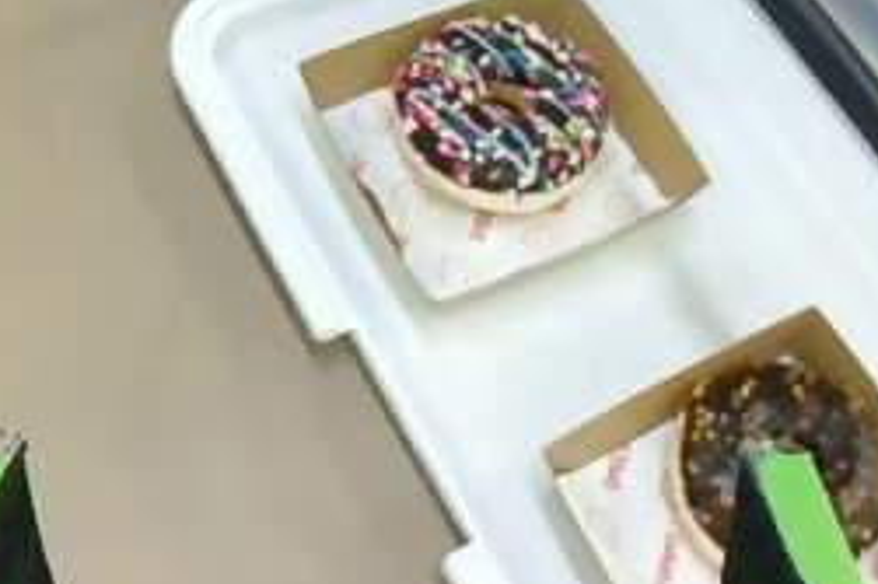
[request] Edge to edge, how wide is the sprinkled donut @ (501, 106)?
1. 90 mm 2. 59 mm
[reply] 1
